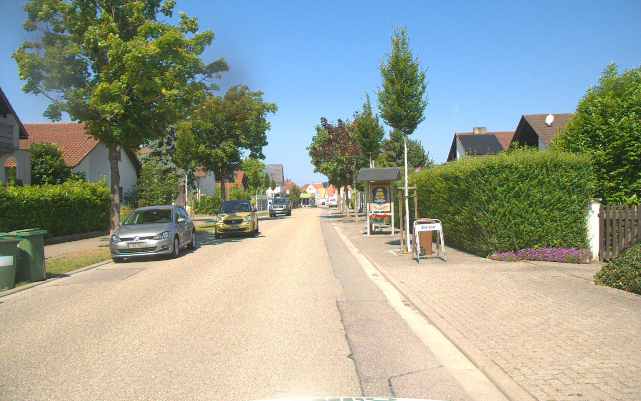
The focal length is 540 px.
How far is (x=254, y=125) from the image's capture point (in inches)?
1559

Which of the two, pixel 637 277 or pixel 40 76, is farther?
pixel 40 76

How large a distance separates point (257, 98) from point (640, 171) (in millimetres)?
29392

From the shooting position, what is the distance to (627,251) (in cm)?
878

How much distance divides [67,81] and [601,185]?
57.4 feet

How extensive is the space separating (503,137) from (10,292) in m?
64.0

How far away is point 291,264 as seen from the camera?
511 inches

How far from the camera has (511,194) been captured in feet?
42.0

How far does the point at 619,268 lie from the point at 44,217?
2001cm

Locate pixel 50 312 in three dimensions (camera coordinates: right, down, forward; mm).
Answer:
(-4085, 1634, 7994)

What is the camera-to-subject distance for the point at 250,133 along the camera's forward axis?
3953 cm

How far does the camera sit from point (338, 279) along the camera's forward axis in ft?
34.6

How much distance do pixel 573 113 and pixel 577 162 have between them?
2.96 m

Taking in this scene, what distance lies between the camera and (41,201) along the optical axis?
20.7 m

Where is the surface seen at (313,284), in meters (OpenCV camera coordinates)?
(-0.23, 1.51, 9.80)

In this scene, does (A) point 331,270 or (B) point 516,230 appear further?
(B) point 516,230

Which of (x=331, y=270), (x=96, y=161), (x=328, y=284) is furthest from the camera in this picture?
(x=96, y=161)

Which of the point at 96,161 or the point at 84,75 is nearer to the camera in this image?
the point at 84,75

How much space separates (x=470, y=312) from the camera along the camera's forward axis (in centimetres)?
725

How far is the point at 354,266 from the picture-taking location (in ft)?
41.2

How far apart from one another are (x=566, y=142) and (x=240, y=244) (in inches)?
432

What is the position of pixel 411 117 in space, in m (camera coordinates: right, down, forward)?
(2.39, -2.13, 15.10)

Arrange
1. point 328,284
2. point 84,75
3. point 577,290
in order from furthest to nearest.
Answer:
point 84,75, point 328,284, point 577,290
